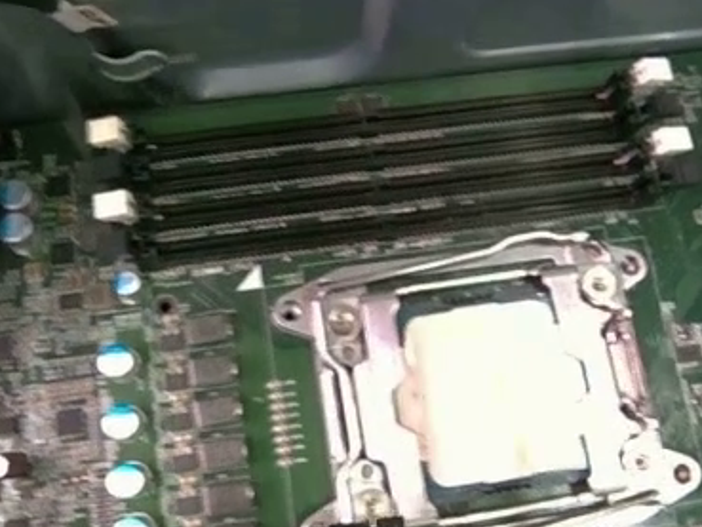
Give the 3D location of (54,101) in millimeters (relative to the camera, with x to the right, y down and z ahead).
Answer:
(-80, -43, 199)

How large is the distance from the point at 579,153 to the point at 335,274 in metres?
0.078

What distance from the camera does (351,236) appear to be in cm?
20.3

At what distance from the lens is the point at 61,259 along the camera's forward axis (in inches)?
7.72

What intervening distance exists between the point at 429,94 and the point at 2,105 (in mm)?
116

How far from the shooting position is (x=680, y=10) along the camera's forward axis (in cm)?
20.9

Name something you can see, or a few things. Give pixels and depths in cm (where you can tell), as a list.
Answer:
- cpu cover (351, 366): 19.3 cm
- thin wire lever (486, 248)

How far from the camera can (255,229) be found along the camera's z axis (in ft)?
0.664

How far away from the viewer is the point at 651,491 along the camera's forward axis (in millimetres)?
193

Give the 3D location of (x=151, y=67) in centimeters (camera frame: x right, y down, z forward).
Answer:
(-5.1, -5.0, 19.2)

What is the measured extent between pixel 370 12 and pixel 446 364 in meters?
0.090

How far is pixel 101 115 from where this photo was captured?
20.9cm

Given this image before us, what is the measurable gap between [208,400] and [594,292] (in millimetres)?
104

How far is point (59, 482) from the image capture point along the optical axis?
0.599 feet

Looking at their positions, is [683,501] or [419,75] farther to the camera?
[419,75]

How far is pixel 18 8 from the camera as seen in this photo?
16.0 cm

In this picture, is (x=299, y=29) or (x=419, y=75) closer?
(x=299, y=29)
